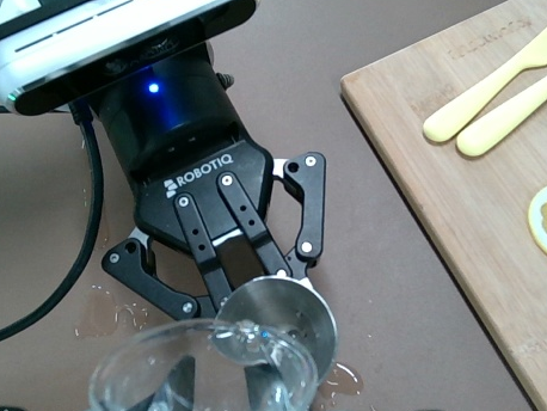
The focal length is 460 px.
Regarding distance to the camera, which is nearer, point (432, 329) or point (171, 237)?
point (171, 237)

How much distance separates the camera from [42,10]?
18.3cm

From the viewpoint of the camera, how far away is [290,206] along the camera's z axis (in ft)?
1.185

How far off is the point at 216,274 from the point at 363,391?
5.89 inches

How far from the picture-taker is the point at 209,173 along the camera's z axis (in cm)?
23.9

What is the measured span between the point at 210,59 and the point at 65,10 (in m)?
0.092

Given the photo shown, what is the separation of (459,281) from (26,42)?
0.283 metres

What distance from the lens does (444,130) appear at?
0.338 metres

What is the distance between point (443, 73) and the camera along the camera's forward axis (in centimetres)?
36.4

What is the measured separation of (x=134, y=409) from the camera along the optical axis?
132mm

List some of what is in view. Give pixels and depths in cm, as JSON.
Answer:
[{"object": "jigger", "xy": [284, 314], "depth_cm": 18.4}]

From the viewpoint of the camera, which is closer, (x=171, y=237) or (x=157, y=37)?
(x=157, y=37)

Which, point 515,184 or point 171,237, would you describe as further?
point 515,184

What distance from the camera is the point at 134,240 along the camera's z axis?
231 millimetres

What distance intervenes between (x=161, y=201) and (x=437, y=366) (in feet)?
0.678

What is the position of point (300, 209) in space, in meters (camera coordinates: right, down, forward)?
(0.020, 0.003, 0.359)

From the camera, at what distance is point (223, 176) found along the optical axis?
23.6 cm

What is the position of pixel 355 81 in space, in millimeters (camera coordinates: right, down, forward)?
(65, -98, 374)
